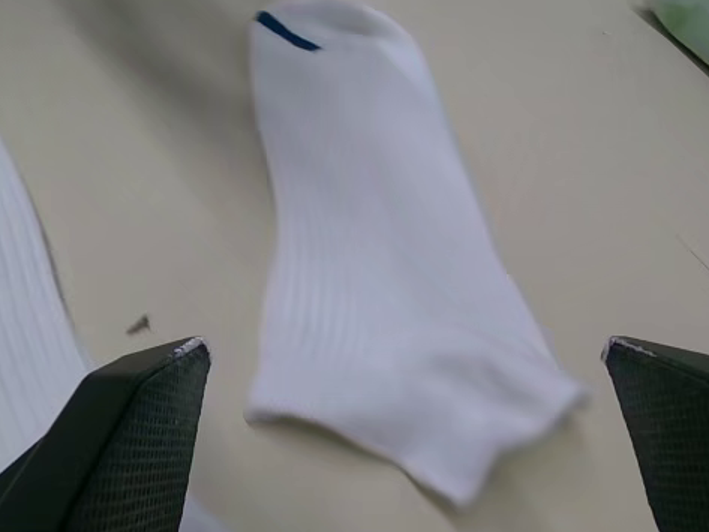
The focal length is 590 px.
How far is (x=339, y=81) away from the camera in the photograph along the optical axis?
242mm

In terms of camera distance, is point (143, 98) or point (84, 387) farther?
point (143, 98)

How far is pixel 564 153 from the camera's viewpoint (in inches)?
10.53

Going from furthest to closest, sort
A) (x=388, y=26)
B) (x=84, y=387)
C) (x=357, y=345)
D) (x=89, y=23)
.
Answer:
(x=388, y=26)
(x=89, y=23)
(x=357, y=345)
(x=84, y=387)

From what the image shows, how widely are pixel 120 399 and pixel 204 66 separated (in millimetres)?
175

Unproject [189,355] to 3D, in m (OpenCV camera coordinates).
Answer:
(-0.027, 0.015, 0.094)

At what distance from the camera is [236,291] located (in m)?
0.164

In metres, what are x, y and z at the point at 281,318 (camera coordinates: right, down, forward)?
(-0.020, 0.015, 0.164)

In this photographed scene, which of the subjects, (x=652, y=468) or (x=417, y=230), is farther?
(x=417, y=230)

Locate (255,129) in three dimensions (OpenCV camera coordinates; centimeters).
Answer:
(-3.5, -4.7, 20.8)

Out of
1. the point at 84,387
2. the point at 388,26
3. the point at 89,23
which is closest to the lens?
the point at 84,387

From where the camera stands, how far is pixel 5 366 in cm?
13.1

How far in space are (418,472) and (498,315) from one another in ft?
0.211

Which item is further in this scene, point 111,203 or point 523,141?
point 523,141

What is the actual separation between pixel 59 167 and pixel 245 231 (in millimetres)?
56

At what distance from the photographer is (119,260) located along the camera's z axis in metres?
0.158

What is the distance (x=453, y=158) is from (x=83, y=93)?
13.5cm

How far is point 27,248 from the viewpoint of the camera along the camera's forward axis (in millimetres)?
151

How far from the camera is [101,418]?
0.221 ft

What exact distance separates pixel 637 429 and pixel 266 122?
0.534ft

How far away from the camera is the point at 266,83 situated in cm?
22.5

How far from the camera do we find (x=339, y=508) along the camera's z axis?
137 mm
